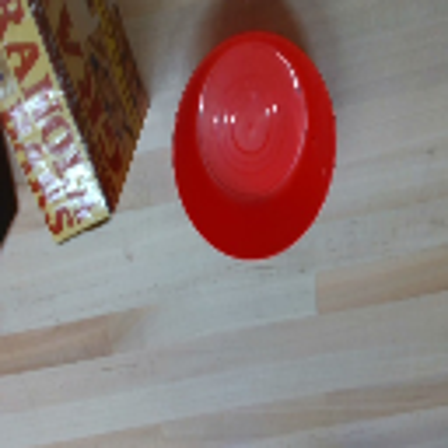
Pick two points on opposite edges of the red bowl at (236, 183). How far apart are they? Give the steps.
Real span ≈ 11.6 cm
Edge pixels: (176, 145), (334, 145)
Span in the image = 334 - 176 = 158 px
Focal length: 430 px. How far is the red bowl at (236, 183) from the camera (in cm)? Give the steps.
Distance from the camera = focal length * real span / span in the image = 430 * 11.6 / 158 = 31.6 cm
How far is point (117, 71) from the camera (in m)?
0.281
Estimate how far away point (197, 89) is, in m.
0.316
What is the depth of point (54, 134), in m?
0.212
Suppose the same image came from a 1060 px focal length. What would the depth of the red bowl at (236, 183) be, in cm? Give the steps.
Distance from the camera = focal length * real span / span in the image = 1060 * 11.6 / 158 = 77.8 cm
